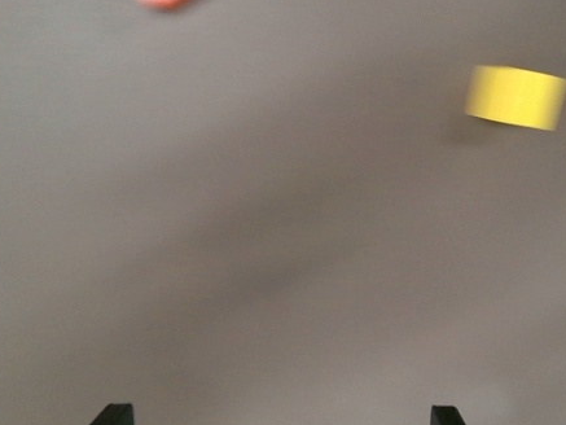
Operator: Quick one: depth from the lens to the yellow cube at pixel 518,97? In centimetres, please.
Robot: 45.8
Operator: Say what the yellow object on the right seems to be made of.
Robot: It is too blurry to be sure, but it could be plastic or painted wood.
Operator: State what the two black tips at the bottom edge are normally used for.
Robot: Gripping and picking up objects
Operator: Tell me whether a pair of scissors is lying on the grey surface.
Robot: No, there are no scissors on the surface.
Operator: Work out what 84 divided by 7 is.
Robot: 84 divided by 7 is 12.
